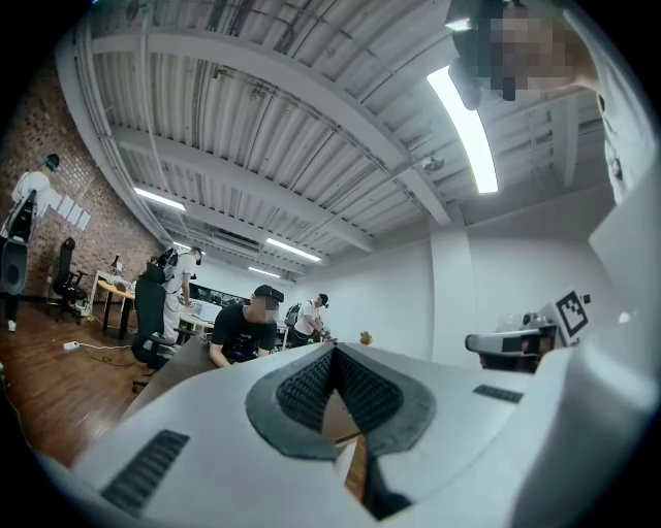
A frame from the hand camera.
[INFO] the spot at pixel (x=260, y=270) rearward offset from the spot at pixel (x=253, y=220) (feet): 4.9
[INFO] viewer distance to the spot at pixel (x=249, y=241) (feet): 14.0
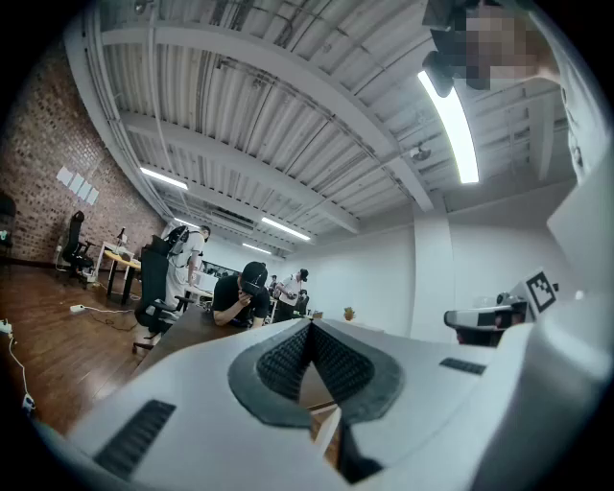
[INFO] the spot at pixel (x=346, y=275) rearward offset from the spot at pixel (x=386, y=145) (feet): 6.6
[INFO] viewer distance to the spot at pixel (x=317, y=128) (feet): 5.0
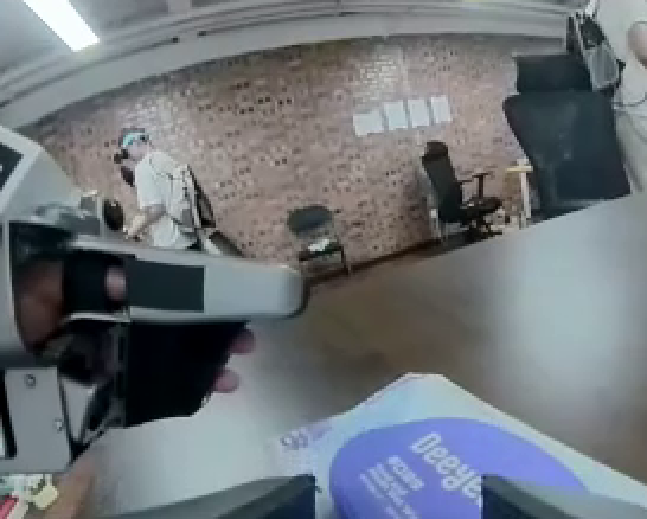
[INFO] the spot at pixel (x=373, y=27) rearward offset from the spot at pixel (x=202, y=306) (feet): 10.6
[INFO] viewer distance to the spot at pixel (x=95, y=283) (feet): 0.5
